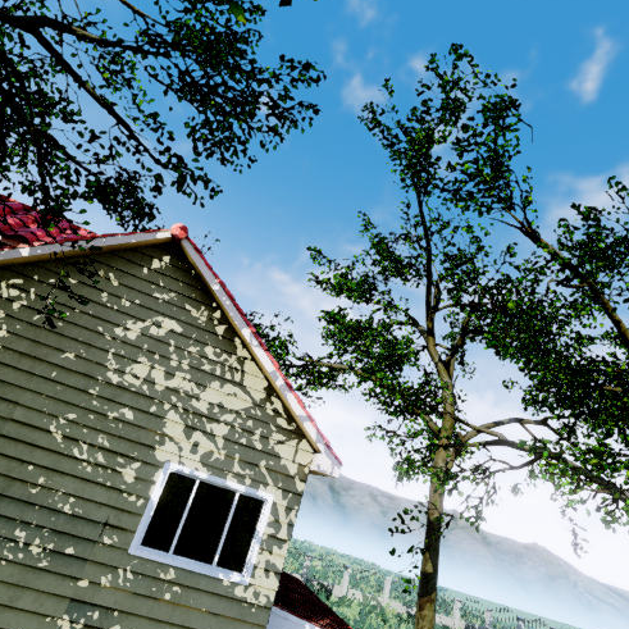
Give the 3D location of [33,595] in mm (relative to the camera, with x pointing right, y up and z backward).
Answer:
(-4042, -4034, -6054)

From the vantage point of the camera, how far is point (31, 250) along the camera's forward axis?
281 inches

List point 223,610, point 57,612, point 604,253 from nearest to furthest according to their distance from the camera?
point 57,612 < point 223,610 < point 604,253

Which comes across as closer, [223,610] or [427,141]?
[223,610]

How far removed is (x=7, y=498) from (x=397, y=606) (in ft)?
109

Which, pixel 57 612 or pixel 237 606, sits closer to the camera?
pixel 57 612

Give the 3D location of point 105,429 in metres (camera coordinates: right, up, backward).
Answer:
(-3.50, -1.93, -6.94)

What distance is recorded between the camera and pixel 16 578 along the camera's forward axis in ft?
19.8

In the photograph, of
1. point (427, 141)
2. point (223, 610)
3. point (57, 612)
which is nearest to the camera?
point (57, 612)

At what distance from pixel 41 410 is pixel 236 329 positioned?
3.46m

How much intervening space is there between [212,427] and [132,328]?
233cm

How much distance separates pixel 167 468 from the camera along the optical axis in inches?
278

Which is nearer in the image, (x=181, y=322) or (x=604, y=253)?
(x=181, y=322)

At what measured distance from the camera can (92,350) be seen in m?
7.24

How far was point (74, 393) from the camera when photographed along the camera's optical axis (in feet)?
22.8

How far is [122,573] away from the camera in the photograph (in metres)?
6.46

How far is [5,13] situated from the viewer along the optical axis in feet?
16.9

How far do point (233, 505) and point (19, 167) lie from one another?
6.43 m

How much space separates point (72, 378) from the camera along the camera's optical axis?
701 cm

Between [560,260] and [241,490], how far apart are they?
9920 millimetres

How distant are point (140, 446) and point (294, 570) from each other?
30521 millimetres

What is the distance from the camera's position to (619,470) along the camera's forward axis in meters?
9.76

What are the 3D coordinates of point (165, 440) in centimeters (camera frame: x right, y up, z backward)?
(-258, -217, -720)
